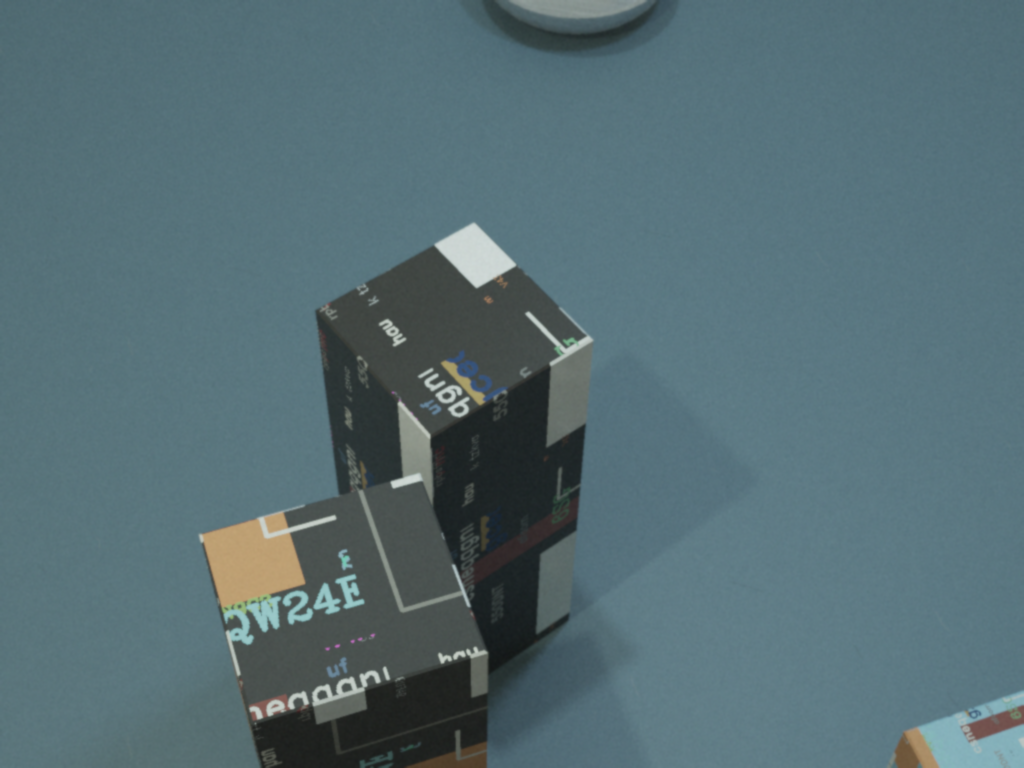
the box at <469, 421> camera distance: 54.6cm
measured distance the box at <469, 421> to the spot at <246, 583>: 9.4cm
the spot at <624, 650> depth value: 71.3cm
depth reading for the spot at <529, 644>: 71.0cm
